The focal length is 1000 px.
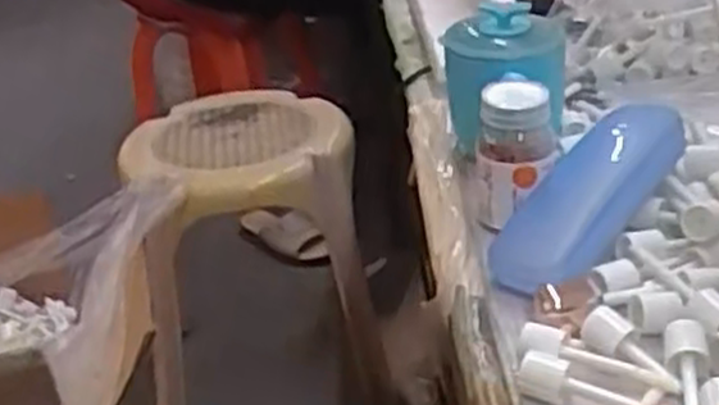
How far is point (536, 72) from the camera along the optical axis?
618 mm

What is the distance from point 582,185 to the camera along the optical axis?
56.5cm

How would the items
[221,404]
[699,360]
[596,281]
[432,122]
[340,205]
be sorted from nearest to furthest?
[699,360], [596,281], [432,122], [340,205], [221,404]

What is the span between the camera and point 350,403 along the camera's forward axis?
1675 mm

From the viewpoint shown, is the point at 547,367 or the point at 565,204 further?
the point at 565,204

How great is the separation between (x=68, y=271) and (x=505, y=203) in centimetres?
89.5

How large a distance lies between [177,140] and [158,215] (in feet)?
0.89

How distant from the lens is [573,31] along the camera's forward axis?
2.618 feet

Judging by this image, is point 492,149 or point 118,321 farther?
point 118,321

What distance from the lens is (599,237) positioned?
0.53 m

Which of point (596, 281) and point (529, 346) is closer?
point (529, 346)

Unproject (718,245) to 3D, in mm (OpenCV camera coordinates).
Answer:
(193, 23, 526)

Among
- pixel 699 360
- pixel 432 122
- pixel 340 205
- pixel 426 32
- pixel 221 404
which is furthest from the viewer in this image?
pixel 221 404

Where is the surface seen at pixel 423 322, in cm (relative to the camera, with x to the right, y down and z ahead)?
(10.2, 19.0, 159.0)

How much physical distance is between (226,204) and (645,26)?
2.685ft

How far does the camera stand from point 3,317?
1.30m

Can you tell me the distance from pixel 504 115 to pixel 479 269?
9.1 cm

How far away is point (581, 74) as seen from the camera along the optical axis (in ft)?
2.52

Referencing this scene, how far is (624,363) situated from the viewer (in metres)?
0.47

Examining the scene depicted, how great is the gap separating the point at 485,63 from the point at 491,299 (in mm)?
181

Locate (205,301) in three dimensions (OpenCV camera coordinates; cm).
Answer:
(-27.5, 17.8, 183.2)

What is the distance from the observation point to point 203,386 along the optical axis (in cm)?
181.8

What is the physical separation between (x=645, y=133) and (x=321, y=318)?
1.19 metres
